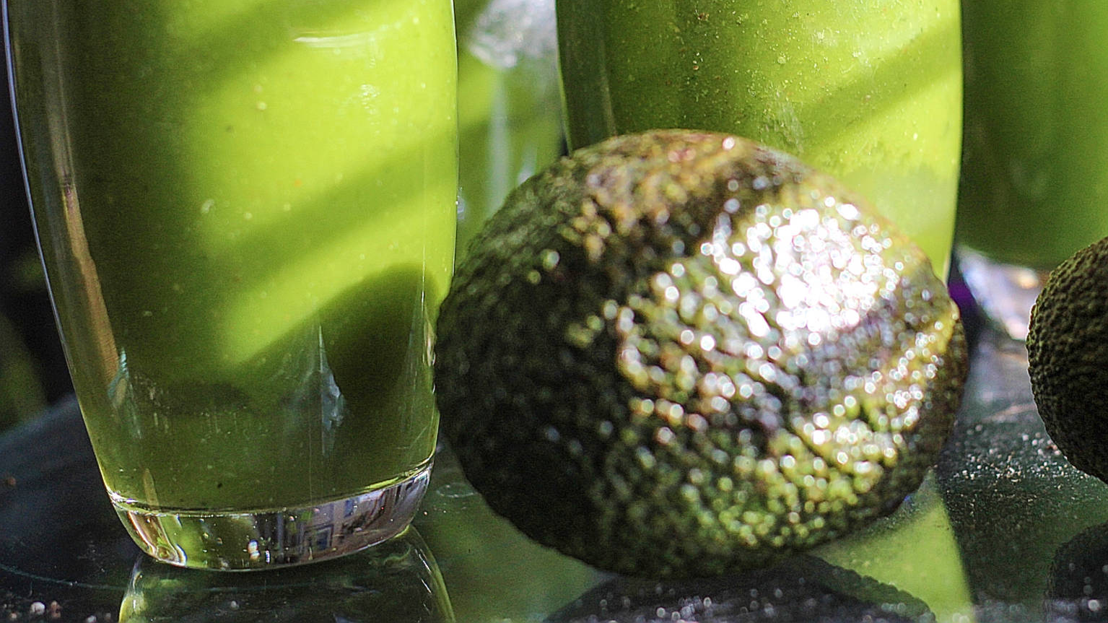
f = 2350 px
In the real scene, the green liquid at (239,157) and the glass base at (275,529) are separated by 6.5 centimeters, point to point.
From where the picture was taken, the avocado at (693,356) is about 35.5 centimeters away.
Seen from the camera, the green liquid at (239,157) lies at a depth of 37.7 centimeters.
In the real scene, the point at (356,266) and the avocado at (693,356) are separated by 6.8 centimeters, point to point.
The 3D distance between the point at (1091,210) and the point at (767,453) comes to 15.7 centimeters.
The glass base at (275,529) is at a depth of 39.4 centimeters.
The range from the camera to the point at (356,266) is 39.1 centimeters.
